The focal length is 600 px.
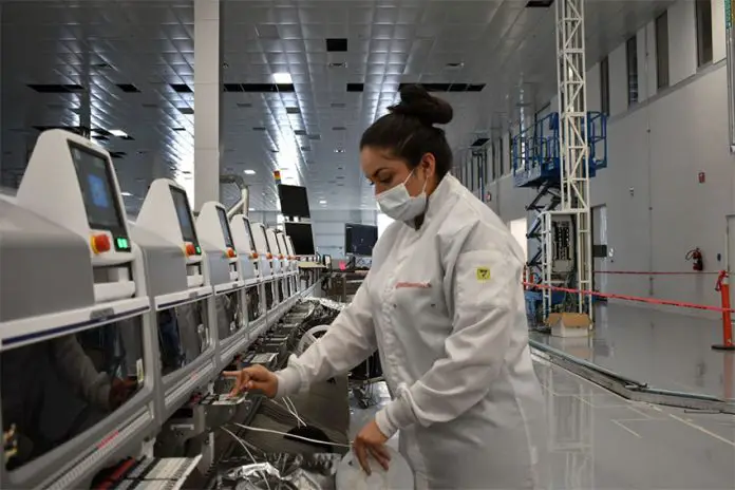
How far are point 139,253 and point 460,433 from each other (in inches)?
42.7

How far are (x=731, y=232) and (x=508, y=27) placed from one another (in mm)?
5347

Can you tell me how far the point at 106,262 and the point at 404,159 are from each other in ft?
2.82

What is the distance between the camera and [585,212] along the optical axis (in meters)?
9.75

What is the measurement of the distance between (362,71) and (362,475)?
41.6 ft

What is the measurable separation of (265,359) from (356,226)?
24.1 feet

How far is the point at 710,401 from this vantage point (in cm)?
482

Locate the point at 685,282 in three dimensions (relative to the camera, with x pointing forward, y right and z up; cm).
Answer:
(1091, 583, -69)

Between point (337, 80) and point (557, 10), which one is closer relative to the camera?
point (557, 10)

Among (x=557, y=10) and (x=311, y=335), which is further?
(x=557, y=10)

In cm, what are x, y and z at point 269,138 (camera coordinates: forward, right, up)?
(1983, -325, 354)

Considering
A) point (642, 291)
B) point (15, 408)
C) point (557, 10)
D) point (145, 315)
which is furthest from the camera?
point (642, 291)

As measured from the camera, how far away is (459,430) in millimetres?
1662

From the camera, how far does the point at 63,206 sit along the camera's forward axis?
5.02 ft

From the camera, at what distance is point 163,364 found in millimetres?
1975

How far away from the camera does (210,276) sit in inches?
108

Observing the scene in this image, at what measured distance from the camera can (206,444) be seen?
2242 millimetres

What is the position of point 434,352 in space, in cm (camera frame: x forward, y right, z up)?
(166, 19, -30)

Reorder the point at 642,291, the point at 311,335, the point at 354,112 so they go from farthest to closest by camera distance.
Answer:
the point at 354,112 → the point at 642,291 → the point at 311,335

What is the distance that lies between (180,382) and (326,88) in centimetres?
1327

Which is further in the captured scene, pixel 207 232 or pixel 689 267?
pixel 689 267

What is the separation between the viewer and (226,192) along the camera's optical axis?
2764 cm

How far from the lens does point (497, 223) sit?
64.4 inches
